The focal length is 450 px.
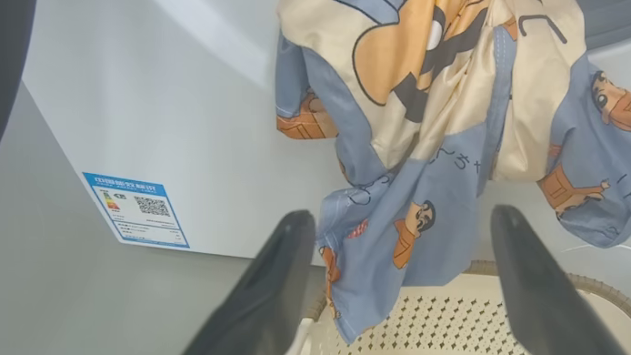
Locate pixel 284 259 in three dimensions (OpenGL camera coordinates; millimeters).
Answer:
(-6, -15, -89)

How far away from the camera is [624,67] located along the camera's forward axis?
238mm

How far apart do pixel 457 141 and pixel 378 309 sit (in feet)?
0.41

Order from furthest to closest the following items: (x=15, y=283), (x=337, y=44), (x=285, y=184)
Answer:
(x=15, y=283) > (x=285, y=184) > (x=337, y=44)

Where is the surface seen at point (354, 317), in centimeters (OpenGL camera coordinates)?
(2.5, -8.9, -29.6)

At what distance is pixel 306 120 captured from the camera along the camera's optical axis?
0.816ft

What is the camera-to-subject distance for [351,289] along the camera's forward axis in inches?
11.17

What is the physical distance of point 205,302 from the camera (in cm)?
48.5

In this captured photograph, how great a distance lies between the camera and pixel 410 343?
0.42 meters

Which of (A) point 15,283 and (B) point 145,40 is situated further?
(A) point 15,283

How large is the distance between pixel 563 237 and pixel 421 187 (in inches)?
8.07

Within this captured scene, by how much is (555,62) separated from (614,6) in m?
0.05

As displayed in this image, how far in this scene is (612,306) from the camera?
32.3cm

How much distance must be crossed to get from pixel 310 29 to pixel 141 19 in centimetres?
11.8

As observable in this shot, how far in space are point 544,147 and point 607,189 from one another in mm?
44

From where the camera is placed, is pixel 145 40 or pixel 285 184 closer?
pixel 145 40

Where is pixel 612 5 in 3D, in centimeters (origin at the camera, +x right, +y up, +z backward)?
(16.2, 9.4, -21.5)

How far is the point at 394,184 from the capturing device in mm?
248

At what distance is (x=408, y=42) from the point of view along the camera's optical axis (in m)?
0.21

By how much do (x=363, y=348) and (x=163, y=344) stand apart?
18.6 centimetres

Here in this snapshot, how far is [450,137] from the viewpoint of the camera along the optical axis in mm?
221

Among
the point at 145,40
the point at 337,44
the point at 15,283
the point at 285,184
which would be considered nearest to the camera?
the point at 337,44

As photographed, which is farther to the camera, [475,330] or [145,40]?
[475,330]
